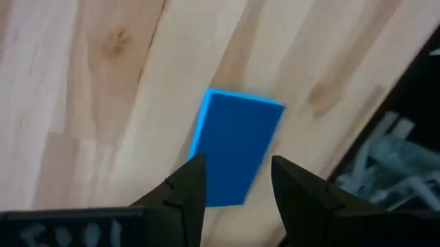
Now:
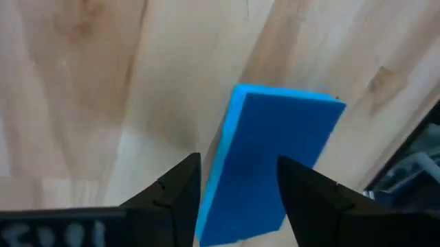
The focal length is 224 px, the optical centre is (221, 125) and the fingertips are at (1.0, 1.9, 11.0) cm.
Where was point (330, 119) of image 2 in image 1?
[273, 117]
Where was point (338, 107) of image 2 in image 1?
[278, 108]
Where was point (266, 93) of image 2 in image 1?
[225, 94]
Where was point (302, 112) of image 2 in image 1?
[252, 109]
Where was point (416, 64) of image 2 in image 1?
[346, 84]
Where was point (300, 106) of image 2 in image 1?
[250, 104]
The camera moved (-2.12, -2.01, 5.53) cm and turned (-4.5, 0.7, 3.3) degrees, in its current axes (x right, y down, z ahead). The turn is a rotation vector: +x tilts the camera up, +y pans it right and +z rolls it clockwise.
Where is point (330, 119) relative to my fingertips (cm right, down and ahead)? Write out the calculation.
Match in image 1: (273, 117)
Lens distortion: small
Corrected for the turn = (273, 117) rotated by (4.5, -0.7, -3.3) degrees = (269, 96)
Disparity in x = 269 - 330 = -61 px
Pixels from centre = 269 - 221 = 48 px
Depth = (focal length * move right - pixels from centre * move ahead) / disparity = (224 * (-2.12) - 48 * 5.53) / (-61) = (-474.88 - 265.44) / (-61) = -740.32 / (-61) = 12.1 cm
Right of the camera = (x - centre x) * depth / focal length = (330 - 221) * 12.1 / 224 = 5.9 cm
Down from the camera = (y - centre y) * depth / focal length = (119 - 125) * 12.1 / 224 = -0.3 cm
From the fingertips = (right, down, depth) - fingertips = (5.9, -0.3, 12.1) - (1.0, 1.9, 11.0) = (4.9, -2.2, 1.1) cm
Between the fingers? no
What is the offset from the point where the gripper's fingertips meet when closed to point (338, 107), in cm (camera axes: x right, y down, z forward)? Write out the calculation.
Match in image 1: (278, 108)
Lens distortion: small
Corrected for the turn = (278, 108) rotated by (4.5, -0.7, -3.3) degrees = (274, 87)
Disparity in x = 274 - 338 = -64 px
Pixels from centre = 274 - 221 = 53 px
Depth = (focal length * move right - pixels from centre * move ahead) / disparity = (224 * (-2.12) - 53 * 5.53) / (-64) = (-474.88 - 293.09) / (-64) = -767.97 / (-64) = 12.0 cm
Right of the camera = (x - centre x) * depth / focal length = (338 - 221) * 12.0 / 224 = 6.3 cm
Down from the camera = (y - centre y) * depth / focal length = (107 - 125) * 12.0 / 224 = -1.0 cm
From the fingertips = (right, down, depth) - fingertips = (6.3, -1.0, 12.0) - (1.0, 1.9, 11.0) = (5.3, -2.9, 1.0) cm
Between the fingers? no
